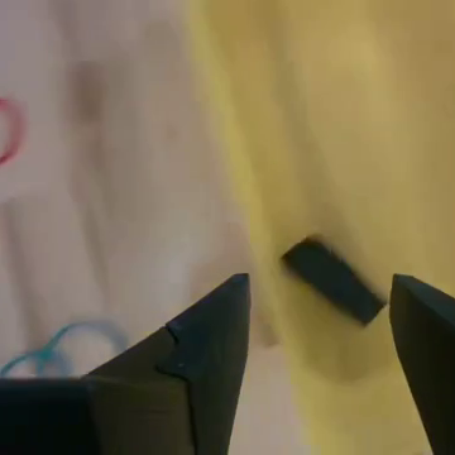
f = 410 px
### Along the viewing direction, how far away is the shallow translucent yellow plastic bin located at column 373, row 100? In inches, please.
9.1

### Should the hand be moved left or right to match up with the shallow translucent yellow plastic bin located at column 373, row 100?
right

### Does the robot need to move its hand up or down, as its camera sees things, to point at the shallow translucent yellow plastic bin located at column 373, row 100?
up

